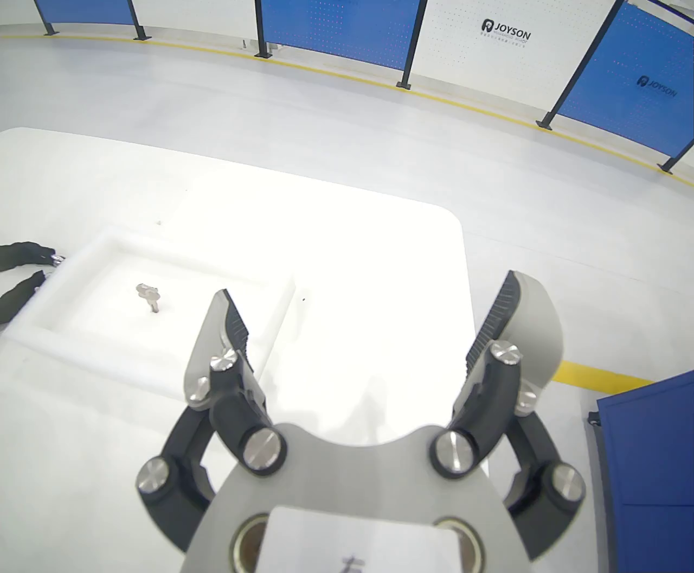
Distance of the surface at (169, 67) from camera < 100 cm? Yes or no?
No
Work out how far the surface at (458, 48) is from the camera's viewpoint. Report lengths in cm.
219.7
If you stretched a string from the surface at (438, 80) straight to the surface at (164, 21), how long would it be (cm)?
295.8
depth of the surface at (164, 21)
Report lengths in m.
2.470
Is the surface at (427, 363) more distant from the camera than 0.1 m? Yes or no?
Yes
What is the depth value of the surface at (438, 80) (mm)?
2438
